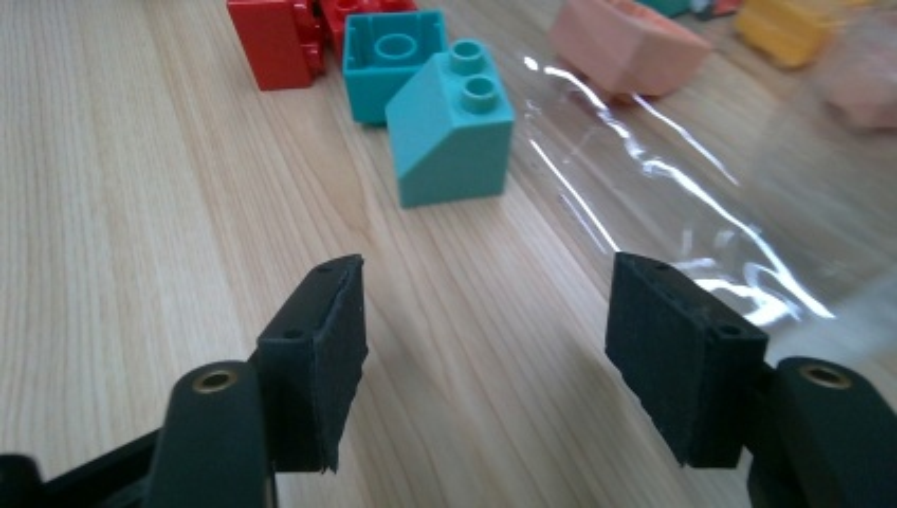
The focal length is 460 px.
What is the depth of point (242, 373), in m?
0.061
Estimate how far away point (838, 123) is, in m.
0.156
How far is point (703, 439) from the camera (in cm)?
6.8
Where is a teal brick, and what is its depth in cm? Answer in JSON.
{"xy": [449, 111], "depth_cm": 11.7}
